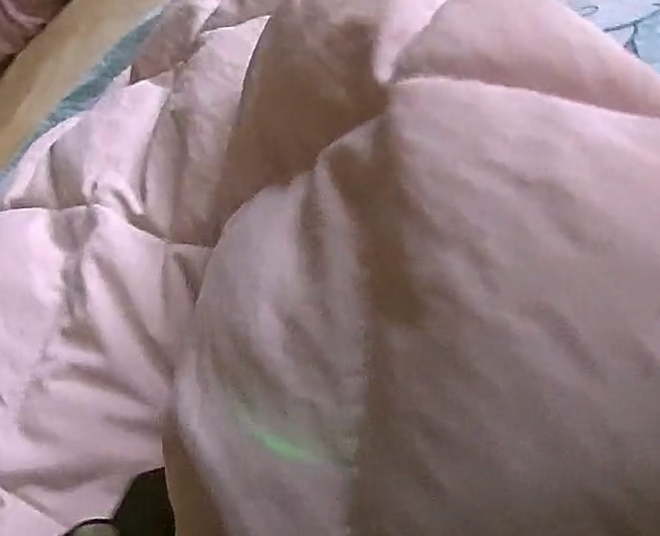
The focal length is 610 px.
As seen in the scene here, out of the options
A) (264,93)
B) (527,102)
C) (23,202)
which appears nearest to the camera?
(527,102)

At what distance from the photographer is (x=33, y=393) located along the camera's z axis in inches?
4.93

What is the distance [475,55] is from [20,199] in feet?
0.53

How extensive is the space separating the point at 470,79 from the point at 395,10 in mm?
24

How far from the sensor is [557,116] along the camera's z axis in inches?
2.66

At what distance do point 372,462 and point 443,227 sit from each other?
0.085 ft

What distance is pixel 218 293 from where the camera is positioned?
8.7 centimetres

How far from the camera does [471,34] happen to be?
8.2cm

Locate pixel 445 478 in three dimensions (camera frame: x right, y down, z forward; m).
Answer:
(0.011, 0.020, 0.054)

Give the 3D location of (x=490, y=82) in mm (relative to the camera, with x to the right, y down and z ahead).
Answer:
(21, -25, 78)

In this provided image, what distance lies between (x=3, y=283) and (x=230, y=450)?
112 mm

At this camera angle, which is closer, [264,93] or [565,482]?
[565,482]

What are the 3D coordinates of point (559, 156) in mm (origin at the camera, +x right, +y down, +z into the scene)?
(25, -12, 63)

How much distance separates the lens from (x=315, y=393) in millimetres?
69

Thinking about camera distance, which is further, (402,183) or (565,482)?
(402,183)

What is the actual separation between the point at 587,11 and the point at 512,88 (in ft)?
0.55

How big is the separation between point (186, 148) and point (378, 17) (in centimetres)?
6.5

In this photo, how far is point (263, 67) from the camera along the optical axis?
0.12 metres

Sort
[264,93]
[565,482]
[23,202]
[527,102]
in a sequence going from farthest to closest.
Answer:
[23,202] > [264,93] > [527,102] > [565,482]

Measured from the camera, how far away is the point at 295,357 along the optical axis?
0.07 m

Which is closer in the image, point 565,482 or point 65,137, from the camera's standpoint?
point 565,482

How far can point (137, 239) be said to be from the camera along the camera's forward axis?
5.35 inches

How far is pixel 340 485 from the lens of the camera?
0.203 feet
